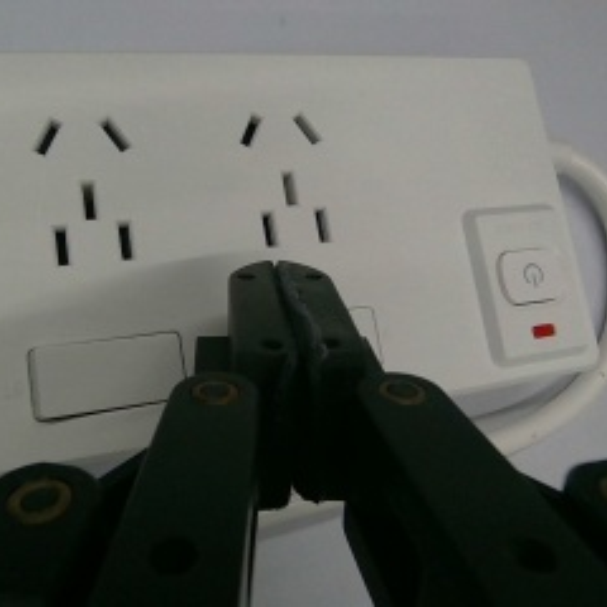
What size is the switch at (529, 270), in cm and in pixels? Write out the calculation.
Real size ≈ 1.3 cm
Edges: (529, 249), (529, 302)
Size in the image = 302 − 249 = 53 px
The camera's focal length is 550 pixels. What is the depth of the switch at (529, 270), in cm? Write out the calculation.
Distance from the camera = focal length × real size ÷ size in the image = 550 × 1.3 ÷ 53 = 13.5 cm
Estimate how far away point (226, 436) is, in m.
0.066
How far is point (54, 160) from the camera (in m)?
0.113
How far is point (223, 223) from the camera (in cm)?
11.9
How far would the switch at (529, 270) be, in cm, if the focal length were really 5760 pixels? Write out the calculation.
Distance from the camera = focal length × real size ÷ size in the image = 5760 × 1.3 ÷ 53 = 141.3 cm
